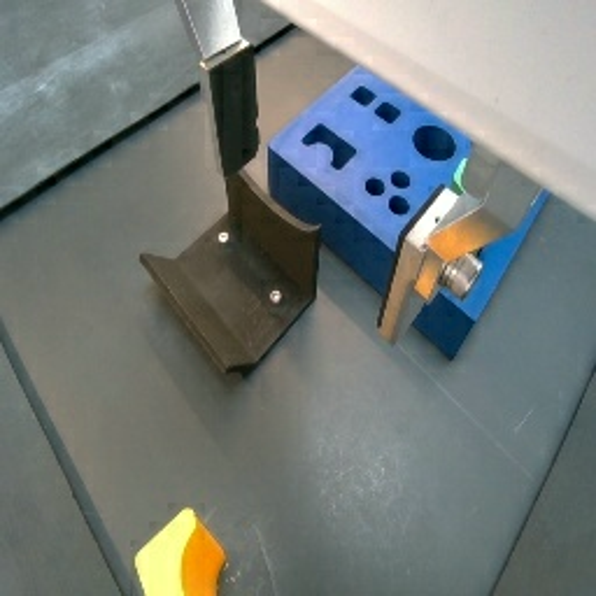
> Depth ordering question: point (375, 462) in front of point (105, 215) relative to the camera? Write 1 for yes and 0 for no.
1
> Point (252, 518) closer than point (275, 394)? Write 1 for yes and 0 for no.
1
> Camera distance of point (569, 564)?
Around 22.4 centimeters
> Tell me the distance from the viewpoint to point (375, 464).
Around 28.0 centimeters
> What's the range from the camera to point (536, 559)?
Around 23.5 centimeters
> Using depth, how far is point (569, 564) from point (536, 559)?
Around 1.7 centimeters
